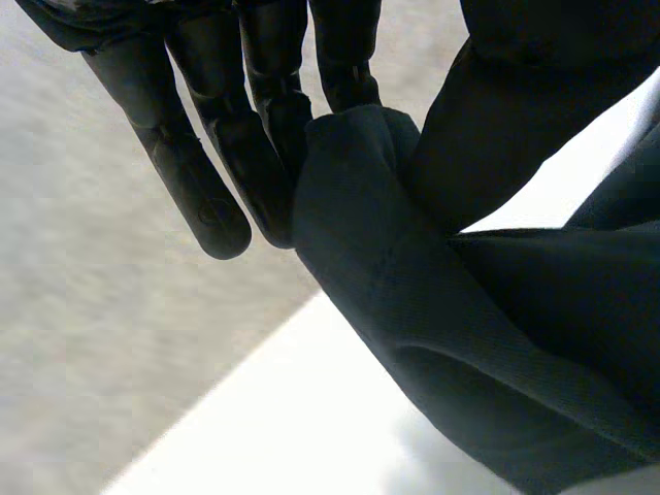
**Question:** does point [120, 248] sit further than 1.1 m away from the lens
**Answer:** No.

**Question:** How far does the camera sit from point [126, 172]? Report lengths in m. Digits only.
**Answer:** 0.530

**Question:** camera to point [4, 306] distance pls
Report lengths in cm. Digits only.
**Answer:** 49.4

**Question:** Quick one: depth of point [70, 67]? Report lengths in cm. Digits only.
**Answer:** 50.8

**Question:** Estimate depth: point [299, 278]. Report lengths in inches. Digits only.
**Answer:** 23.7

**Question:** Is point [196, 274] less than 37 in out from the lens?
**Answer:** Yes.

